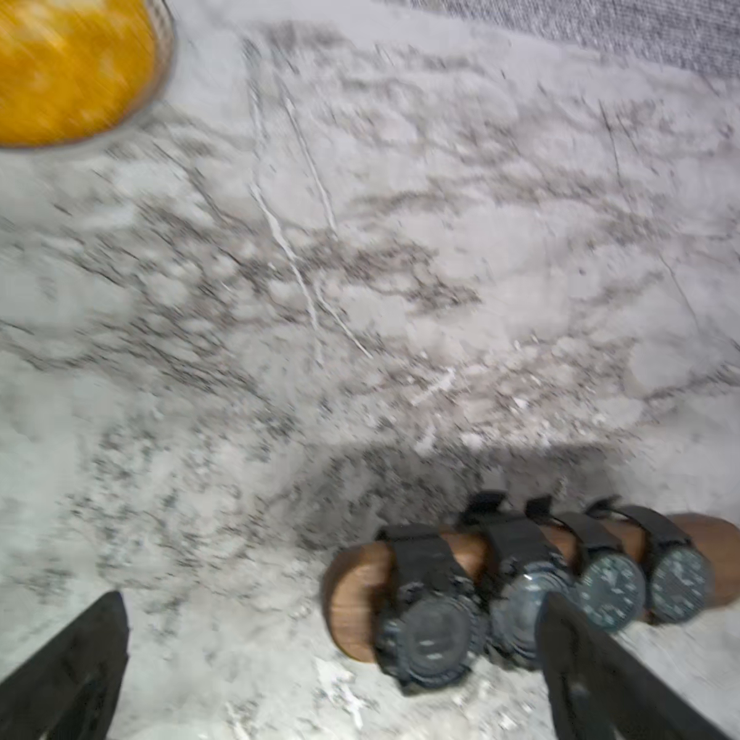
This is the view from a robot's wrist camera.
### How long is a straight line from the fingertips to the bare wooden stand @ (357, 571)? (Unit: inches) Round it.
4 inches

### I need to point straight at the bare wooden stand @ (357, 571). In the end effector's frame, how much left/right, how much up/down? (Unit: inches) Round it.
right: 1 inch, then down: 3 inches

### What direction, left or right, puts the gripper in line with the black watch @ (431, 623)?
right

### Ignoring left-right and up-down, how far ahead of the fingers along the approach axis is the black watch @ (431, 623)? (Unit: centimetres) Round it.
5 centimetres

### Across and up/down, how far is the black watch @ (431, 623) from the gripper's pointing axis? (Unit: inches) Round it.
right: 2 inches / down: 3 inches

